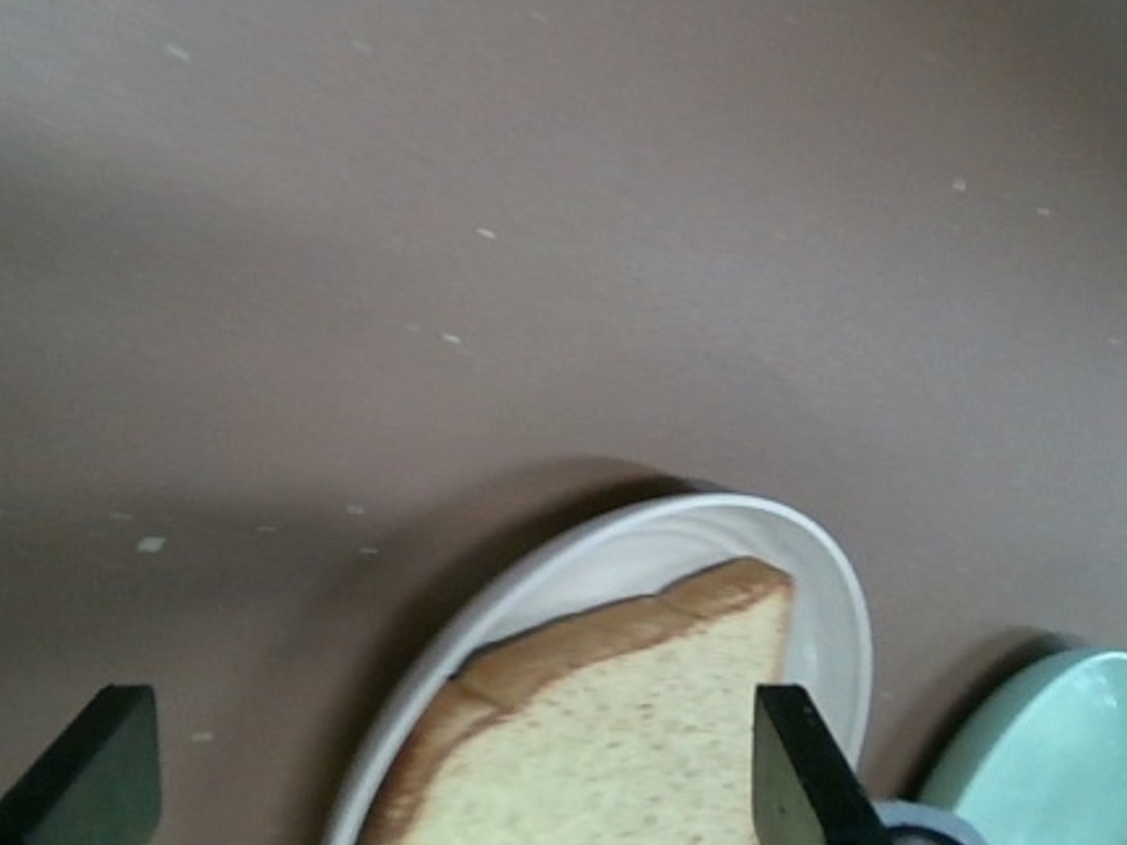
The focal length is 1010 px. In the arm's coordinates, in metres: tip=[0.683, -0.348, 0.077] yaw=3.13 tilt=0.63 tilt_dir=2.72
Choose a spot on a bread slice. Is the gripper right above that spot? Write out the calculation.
Bread slice: pixel (562, 796)
Going straight down, the gripper lands at: (272, 503)
Offset right in the image ≈ 0.062 m
Offset up in the image ≈ -0.099 m
Image right, in the arm's axes = (cos(yaw), sin(yaw)) = (cos(3.13), sin(3.13)) = (-1.000, 0.012)
Image up, in the arm's axes = (-sin(yaw), cos(yaw)) = (-0.012, -1.000)
Move = offset right × image right + offset up × image up = 0.062 × (-1.000, 0.012) + (-0.099) × (-0.012, -1.000) = (-0.061, 0.100) m
Target = tip + move = (0.683, -0.348) + (-0.061, 0.100) = (0.622, -0.248) m
Length of the move = √((-0.061)² + 0.100²) = 0.117 m
Lined up (within 0.02 m)? 0.117 ≥ 0.02, so no
